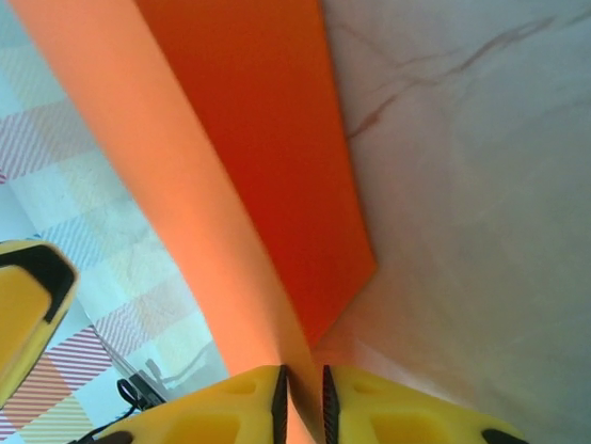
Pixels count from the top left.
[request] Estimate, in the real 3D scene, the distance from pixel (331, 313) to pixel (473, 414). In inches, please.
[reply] 1.2
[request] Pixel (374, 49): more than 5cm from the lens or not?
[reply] yep
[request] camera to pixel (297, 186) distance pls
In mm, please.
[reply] 72
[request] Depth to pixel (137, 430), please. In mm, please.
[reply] 63
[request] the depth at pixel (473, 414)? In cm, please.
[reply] 6.6
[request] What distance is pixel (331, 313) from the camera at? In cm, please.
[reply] 8.2
